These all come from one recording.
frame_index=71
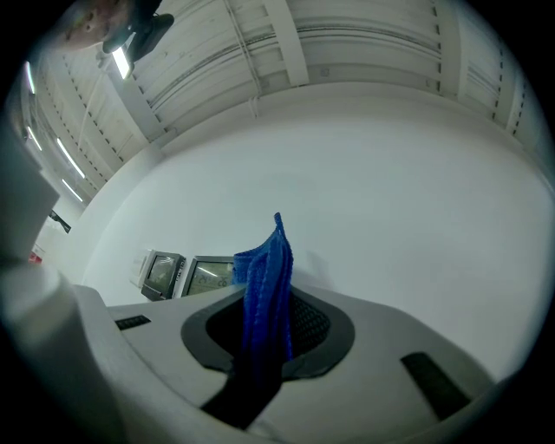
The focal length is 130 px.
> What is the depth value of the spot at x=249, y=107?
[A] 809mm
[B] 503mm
[A]
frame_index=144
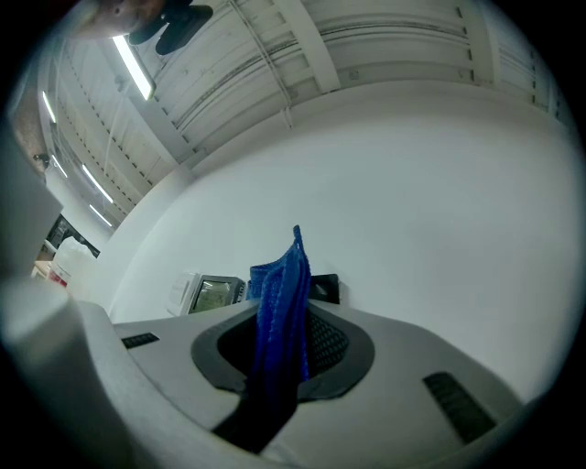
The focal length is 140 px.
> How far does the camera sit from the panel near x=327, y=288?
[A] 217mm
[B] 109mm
[B]
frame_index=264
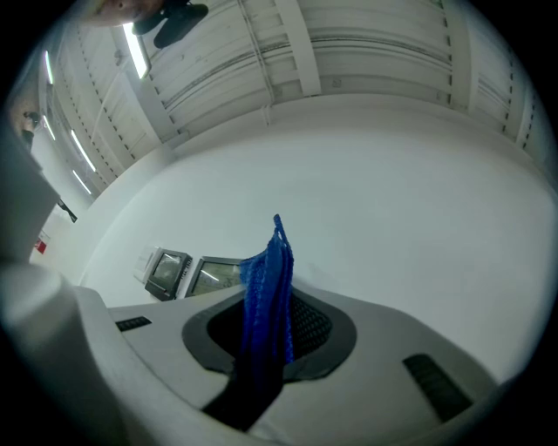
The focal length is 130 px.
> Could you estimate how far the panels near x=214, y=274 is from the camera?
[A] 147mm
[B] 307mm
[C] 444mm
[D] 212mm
[A]
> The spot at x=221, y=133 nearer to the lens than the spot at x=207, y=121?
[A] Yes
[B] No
[A]
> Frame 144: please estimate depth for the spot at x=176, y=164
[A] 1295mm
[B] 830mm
[A]
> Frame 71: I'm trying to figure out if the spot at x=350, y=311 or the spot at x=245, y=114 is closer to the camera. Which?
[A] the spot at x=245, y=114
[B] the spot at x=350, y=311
[B]
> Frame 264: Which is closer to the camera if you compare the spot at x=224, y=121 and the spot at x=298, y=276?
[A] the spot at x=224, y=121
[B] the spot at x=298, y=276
[B]
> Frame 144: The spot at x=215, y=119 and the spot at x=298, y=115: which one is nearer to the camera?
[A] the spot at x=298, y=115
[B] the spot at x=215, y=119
[A]
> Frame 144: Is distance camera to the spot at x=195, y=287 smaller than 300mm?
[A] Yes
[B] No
[A]
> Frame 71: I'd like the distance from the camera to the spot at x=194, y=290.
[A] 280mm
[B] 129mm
[B]
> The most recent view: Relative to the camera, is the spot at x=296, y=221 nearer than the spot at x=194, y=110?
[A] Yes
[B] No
[A]
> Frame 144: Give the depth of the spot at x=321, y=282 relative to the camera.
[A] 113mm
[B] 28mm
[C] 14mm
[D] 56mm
[A]
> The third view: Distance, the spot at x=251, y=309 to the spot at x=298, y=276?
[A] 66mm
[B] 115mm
[A]
